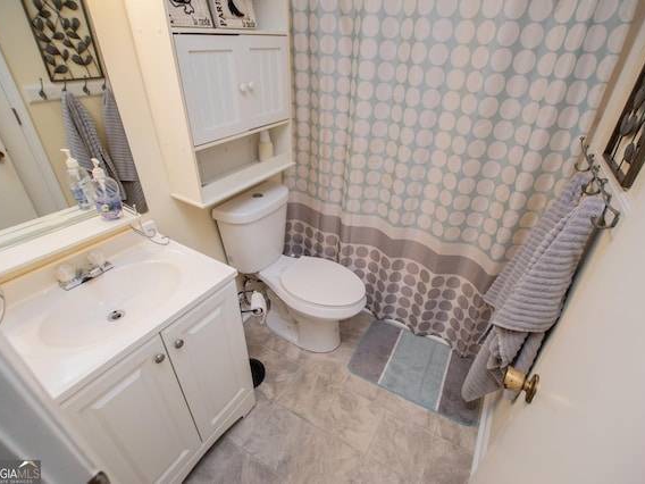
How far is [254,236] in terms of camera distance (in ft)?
5.21

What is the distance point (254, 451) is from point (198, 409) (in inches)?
14.9

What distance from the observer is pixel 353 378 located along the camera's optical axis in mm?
1707

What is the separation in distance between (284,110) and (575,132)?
117 centimetres

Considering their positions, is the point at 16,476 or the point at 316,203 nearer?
the point at 16,476

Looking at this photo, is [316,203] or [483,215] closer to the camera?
[483,215]

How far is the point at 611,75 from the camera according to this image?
103 cm

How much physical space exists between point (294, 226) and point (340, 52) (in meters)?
0.98

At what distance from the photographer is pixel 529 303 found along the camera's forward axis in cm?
97

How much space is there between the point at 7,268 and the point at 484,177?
1.69m

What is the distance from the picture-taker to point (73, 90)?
1014 millimetres

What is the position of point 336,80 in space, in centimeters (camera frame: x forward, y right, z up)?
(151, 7, 75)

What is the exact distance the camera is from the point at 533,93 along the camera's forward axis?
116 cm

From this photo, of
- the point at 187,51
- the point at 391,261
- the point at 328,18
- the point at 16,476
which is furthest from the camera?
the point at 391,261

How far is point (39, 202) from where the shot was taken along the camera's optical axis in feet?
3.44

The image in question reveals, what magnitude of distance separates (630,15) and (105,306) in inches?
74.6

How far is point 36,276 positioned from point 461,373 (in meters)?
1.87

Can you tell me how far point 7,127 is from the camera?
3.02 feet

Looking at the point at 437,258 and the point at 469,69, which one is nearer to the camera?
the point at 469,69

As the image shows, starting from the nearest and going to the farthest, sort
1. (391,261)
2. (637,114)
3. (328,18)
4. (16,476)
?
(16,476) < (637,114) < (328,18) < (391,261)

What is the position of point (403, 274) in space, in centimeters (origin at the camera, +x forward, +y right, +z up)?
(180, 46, -18)

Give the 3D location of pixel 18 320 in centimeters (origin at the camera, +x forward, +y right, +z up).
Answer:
(95, -86, -22)

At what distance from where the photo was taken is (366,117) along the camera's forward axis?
1.50m
